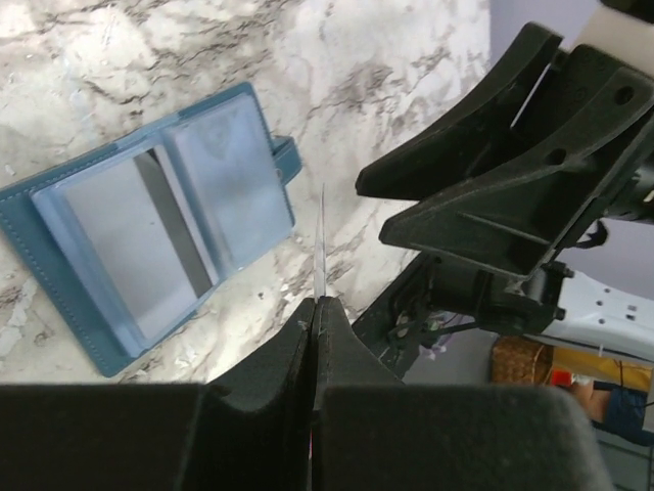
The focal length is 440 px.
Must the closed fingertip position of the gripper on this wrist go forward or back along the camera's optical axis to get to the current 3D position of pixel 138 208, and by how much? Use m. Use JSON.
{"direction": "forward", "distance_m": 0.066}

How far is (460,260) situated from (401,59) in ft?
0.928

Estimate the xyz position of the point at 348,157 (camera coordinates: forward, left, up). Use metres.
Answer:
(0.378, -0.019, 0.075)

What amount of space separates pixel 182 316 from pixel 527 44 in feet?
0.747

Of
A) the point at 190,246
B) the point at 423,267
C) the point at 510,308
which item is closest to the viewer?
the point at 190,246

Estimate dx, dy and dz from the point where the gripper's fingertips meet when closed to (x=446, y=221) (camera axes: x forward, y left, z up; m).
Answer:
(0.053, -0.058, 0.031)

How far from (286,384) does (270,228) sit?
0.715 feet

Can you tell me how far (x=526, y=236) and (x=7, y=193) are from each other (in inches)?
8.81

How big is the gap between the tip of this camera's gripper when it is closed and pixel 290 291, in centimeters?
19.2

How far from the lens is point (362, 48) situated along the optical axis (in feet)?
1.219

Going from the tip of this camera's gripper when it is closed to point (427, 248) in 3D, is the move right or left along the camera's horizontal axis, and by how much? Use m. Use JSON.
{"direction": "right", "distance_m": 0.051}

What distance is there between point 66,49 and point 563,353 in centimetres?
99.0

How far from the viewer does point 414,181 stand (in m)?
0.240

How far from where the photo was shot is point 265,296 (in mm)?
317

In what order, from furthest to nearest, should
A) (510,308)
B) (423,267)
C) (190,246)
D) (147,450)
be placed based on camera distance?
(423,267) > (510,308) > (190,246) > (147,450)

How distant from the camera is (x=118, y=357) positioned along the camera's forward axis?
223mm

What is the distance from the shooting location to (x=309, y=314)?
0.123 metres

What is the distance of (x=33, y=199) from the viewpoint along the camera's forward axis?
18.0cm

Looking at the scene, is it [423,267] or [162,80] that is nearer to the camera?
[162,80]

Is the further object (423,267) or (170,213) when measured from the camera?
(423,267)

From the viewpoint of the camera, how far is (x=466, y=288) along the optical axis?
1.642ft

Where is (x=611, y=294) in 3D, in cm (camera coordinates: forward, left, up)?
(43.4, -28.7, -4.9)

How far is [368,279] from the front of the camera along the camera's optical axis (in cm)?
43.3

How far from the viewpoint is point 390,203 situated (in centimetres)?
44.9

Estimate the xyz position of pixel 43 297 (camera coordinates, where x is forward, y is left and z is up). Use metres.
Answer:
(0.198, 0.126, -0.023)

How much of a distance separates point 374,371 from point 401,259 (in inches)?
15.95

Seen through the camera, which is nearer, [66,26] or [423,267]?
[66,26]
